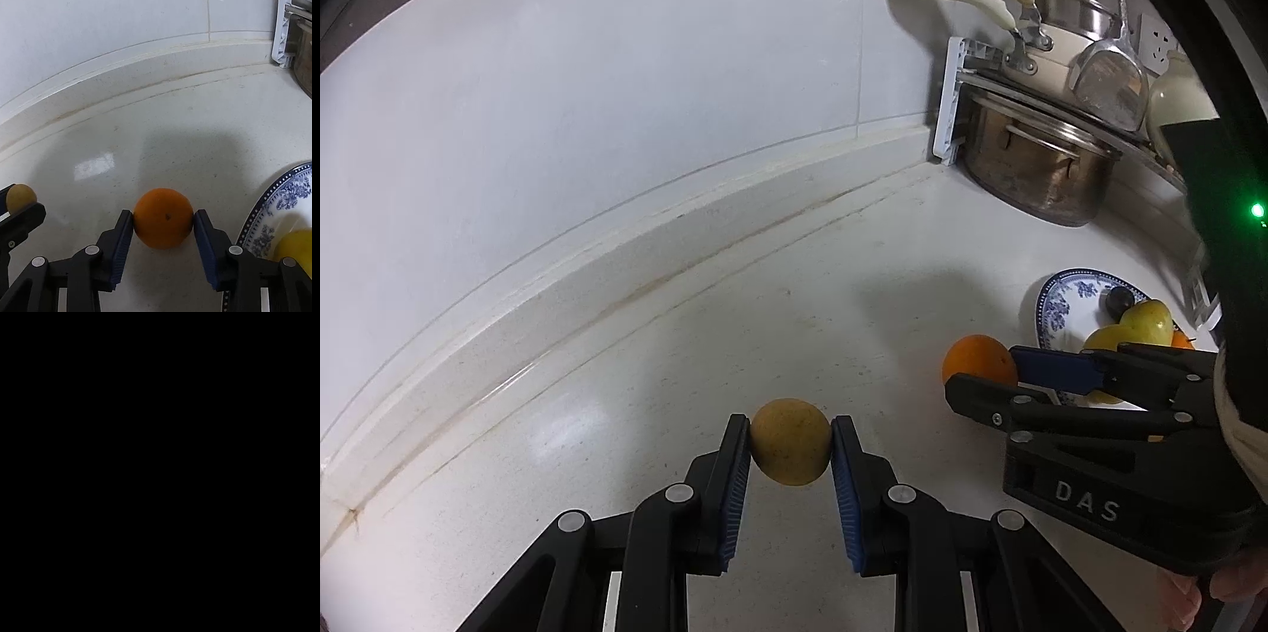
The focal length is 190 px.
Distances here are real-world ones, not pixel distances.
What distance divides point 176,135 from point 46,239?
0.538 ft

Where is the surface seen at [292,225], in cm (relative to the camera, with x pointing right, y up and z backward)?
(10.3, -5.1, -10.7)

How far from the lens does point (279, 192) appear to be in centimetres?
12.0

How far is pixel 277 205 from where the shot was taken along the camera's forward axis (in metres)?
0.115

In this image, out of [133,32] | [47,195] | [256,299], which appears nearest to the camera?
[256,299]

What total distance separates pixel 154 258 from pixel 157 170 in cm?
7.6

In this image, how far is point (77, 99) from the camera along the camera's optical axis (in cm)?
23.3

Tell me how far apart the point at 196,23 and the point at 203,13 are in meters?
0.021

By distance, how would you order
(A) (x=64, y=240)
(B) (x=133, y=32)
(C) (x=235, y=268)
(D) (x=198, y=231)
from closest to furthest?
(C) (x=235, y=268) → (D) (x=198, y=231) → (A) (x=64, y=240) → (B) (x=133, y=32)

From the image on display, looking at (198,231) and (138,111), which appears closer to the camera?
(198,231)

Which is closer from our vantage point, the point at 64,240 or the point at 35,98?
the point at 64,240

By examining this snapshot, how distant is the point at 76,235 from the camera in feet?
0.453

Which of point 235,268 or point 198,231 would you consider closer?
point 235,268

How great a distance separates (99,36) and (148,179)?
0.185 meters

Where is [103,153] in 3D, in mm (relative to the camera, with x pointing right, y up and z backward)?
(-54, 2, -188)

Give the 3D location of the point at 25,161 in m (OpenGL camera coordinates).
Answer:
(-0.174, -0.005, -0.207)

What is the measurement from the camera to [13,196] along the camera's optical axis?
0.105m

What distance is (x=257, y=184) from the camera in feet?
0.461

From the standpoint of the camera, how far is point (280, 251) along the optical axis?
8.0cm

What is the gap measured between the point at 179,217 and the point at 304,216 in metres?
0.105

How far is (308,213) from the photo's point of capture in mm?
109

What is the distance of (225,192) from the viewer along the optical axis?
142mm

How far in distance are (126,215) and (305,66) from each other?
297mm
